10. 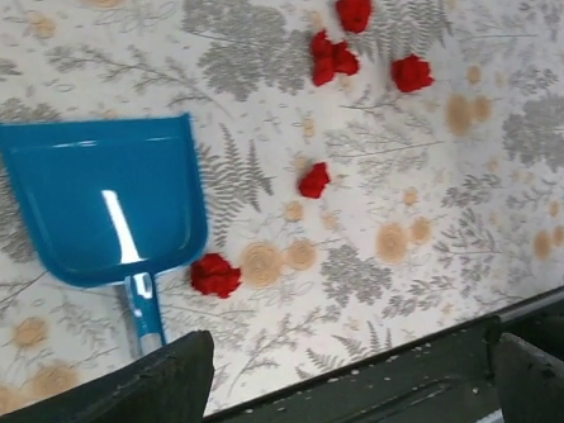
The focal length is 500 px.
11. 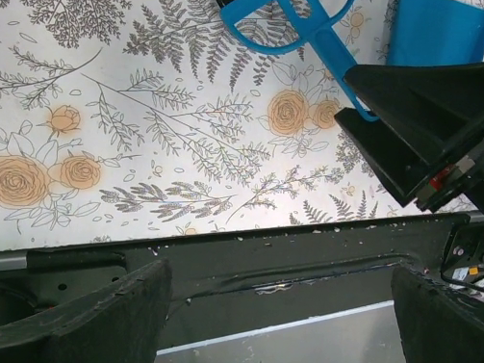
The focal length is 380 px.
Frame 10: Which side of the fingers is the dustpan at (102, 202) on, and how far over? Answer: Left by 0.179m
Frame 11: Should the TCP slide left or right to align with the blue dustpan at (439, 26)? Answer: Right
